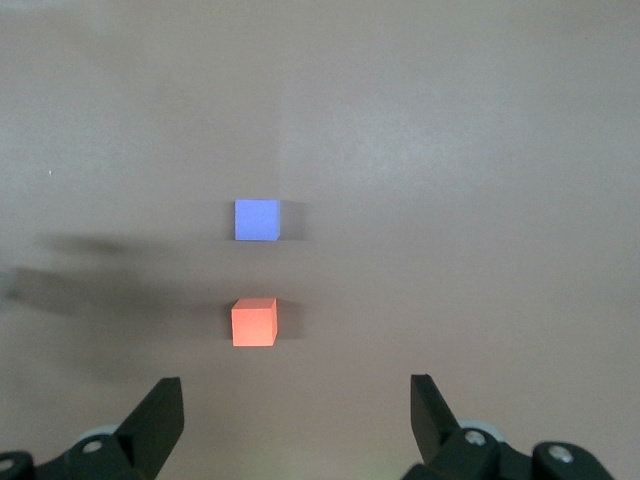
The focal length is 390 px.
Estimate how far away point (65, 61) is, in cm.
59.5
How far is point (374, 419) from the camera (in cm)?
68.4
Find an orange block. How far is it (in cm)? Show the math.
Location: (255, 322)
Edge pixels: (254, 298), (254, 346)
Size in pixels = 346 - 298 = 48 px
Real size ≈ 7.6 cm
Depth = focal length · real size / size in pixels = 390 · 7.6 / 48 = 61.8 cm
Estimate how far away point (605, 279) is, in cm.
64.1
